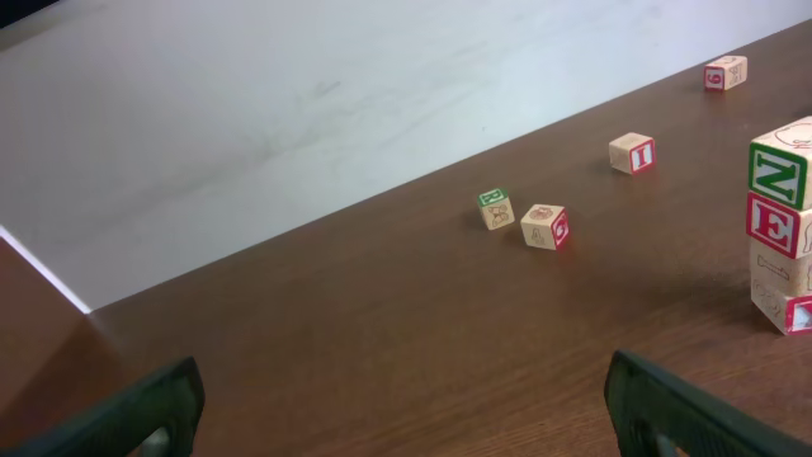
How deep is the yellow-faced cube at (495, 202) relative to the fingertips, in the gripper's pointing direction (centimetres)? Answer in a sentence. Depth-wise, along the approach, the yellow-faced cube at (495, 202) lies in front of the fingers by 32.3 centimetres.
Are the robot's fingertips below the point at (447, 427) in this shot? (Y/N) N.
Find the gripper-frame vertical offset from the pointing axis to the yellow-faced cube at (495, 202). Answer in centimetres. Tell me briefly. Move the gripper 9.0 centimetres down.
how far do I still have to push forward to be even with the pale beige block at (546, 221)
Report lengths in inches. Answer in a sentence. For the fingertips to be even with the pale beige block at (546, 221), the arm must advance 10.3 inches.
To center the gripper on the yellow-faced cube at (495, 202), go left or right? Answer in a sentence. Relative to my fingers, the yellow-faced cube at (495, 202) is on my right.
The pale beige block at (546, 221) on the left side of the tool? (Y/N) N
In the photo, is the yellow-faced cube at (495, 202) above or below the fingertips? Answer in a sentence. In the photo, the yellow-faced cube at (495, 202) is above the fingertips.
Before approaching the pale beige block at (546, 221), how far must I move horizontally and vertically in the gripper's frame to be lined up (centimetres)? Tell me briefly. It's 12.4 centimetres right and 8.3 centimetres down.
